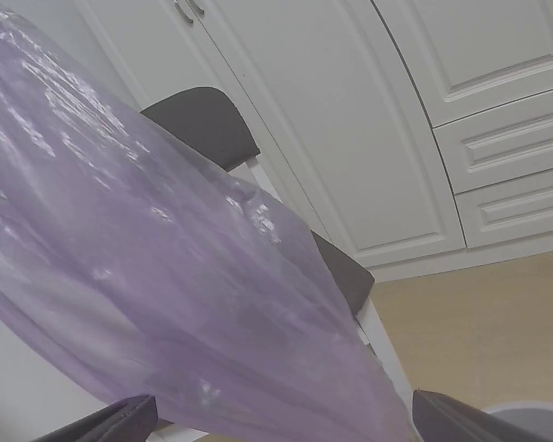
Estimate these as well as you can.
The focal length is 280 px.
Estimate the camera's range to pixel (339, 213). Give it in inches. Number only. 33.7
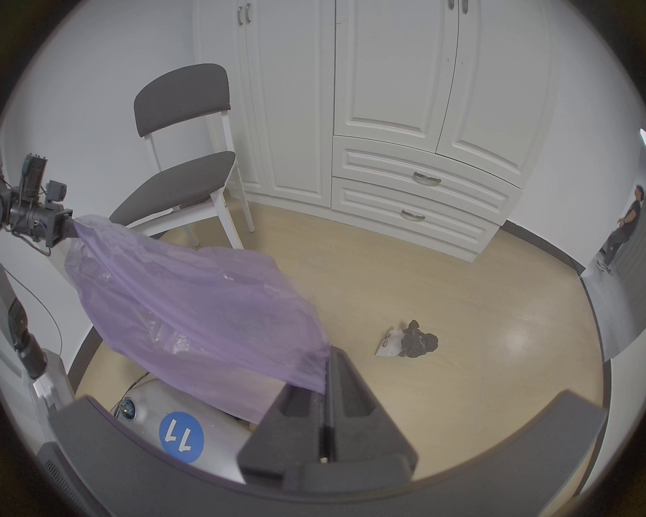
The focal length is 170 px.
Estimate the camera's range to pixel (451, 202). Give it in inches. Number only. 23.5
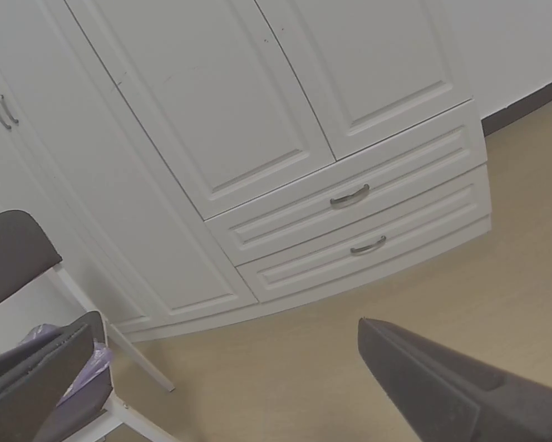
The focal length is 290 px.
Estimate the camera's range to pixel (149, 51). Give it in inches. Number only. 22.2
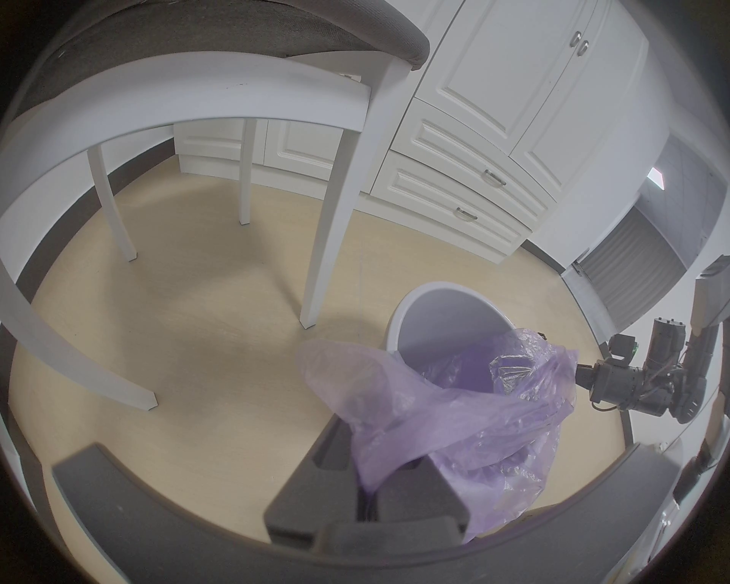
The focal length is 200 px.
Estimate the camera's range to pixel (483, 251). Give it in inches. Number only. 35.0
